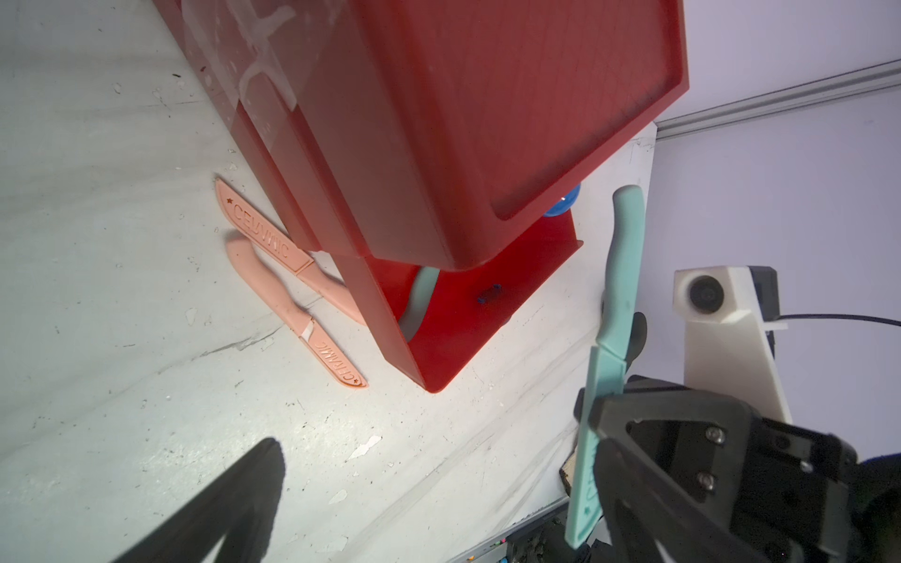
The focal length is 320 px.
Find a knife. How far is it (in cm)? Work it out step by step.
Position in the image: (264, 282)
Edges: (230, 240), (353, 387)
Apparent span = sqrt((353 - 230)^2 + (387 - 240)^2) = 192 px
Physical span: about 16.0 cm
Depth = focal length * physical span / apparent span = 320 * 16.0 / 192 = 26.7 cm
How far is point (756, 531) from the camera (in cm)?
14.9
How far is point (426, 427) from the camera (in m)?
0.369
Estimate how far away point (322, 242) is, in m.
0.195
